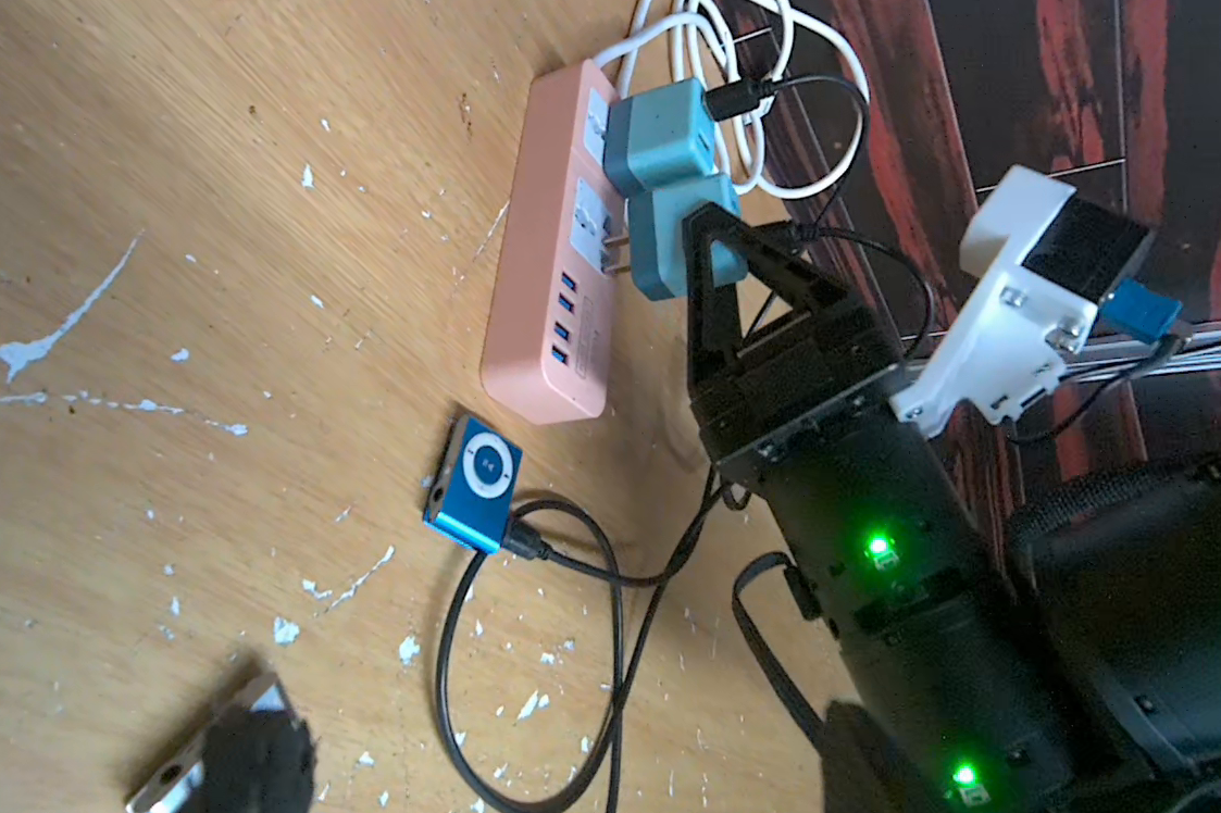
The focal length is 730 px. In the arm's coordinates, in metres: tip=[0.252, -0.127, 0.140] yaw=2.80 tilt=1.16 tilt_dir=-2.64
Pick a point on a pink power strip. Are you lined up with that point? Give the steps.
Pink power strip: at (540, 277)
Spot straight below the gripper: (56, 666)
Gap right in the picture ~ 0.149 m
Gap up in the picture ~ 0.126 m
Picture right, in the arm's axes = (cos(yaw), sin(yaw)) = (cos(2.80), sin(2.80)) = (-0.942, 0.335)
Picture up, in the arm's axes = (-sin(yaw), cos(yaw)) = (-0.335, -0.942)
Move = gap right * picture right + gap up * picture up = 0.149 * (-0.942, 0.335) + 0.126 * (-0.335, -0.942) = (-0.183, -0.069) m
Target = tip + move = (0.252, -0.127) + (-0.183, -0.069) = (0.069, -0.196) m
Distance to move = sqrt((-0.183)**2 + (-0.069)**2) = 0.196 m
Lined up (within 0.02 m)? 0.196 >= 0.02, so no
